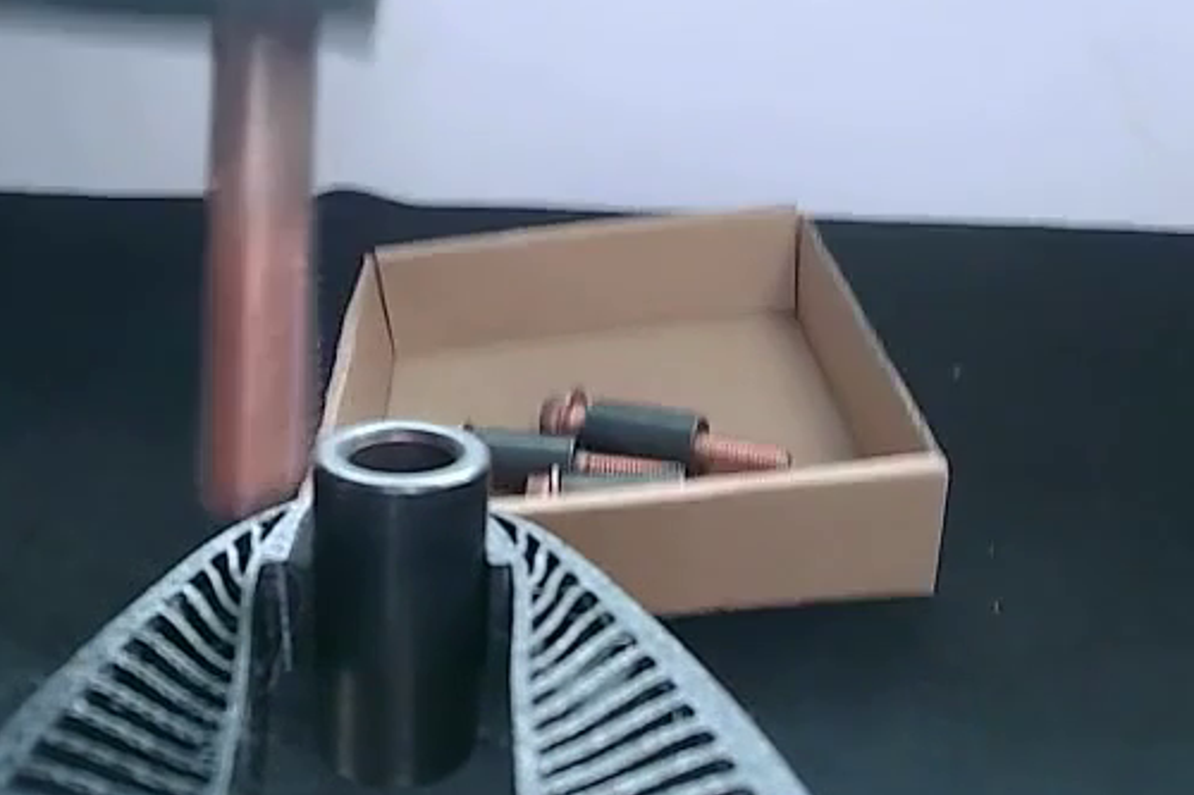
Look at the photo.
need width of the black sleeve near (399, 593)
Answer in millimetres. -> 19 millimetres
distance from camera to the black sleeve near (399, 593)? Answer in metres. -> 0.113 metres
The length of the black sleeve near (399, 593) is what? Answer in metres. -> 0.041 metres
